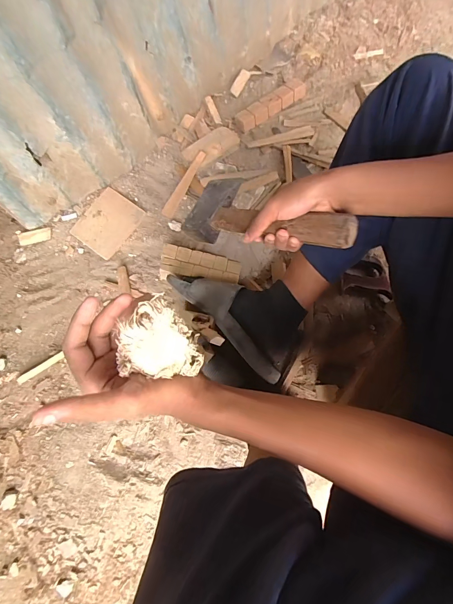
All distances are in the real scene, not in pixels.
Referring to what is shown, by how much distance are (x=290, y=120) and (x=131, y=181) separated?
41.4 cm

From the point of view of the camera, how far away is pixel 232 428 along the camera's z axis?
9.86 inches

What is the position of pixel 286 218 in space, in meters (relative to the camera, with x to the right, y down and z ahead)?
(0.070, -0.097, 0.379)

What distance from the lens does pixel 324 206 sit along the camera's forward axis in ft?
1.197

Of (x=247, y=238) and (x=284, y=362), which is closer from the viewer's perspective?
(x=247, y=238)

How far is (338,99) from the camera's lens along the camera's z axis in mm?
806

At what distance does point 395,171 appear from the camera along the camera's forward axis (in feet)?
1.090

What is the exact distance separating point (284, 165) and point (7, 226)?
0.653 meters

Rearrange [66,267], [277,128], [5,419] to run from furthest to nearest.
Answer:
[277,128], [66,267], [5,419]

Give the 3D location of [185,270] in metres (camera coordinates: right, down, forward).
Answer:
(-0.082, -0.062, 0.648)

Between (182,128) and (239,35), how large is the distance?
0.252 m

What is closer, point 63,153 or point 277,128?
point 63,153

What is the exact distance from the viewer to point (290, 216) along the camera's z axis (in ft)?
1.237

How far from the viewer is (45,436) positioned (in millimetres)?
591

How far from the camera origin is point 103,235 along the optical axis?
72.4cm

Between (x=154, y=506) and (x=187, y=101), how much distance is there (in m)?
0.851

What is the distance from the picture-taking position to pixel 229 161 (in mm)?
764

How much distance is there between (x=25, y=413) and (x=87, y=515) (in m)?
0.215

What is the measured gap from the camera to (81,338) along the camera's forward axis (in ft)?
0.824

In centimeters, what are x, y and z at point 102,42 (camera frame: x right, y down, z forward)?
(-21.5, -45.1, 56.7)

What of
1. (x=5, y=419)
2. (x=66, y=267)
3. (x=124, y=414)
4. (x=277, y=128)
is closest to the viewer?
(x=124, y=414)

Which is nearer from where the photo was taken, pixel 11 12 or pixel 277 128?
pixel 11 12

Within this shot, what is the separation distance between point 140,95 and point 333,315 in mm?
601
